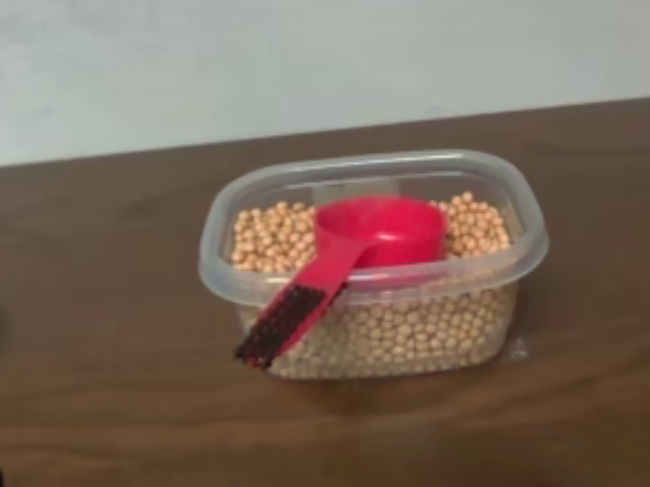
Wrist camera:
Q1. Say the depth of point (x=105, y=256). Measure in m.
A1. 0.478 metres

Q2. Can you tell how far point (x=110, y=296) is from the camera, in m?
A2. 0.439 metres

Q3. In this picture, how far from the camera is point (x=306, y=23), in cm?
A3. 56.9 centimetres

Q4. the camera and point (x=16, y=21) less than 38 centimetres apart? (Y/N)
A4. N

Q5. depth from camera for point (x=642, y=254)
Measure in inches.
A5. 16.4 inches

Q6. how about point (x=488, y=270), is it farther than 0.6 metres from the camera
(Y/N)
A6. N

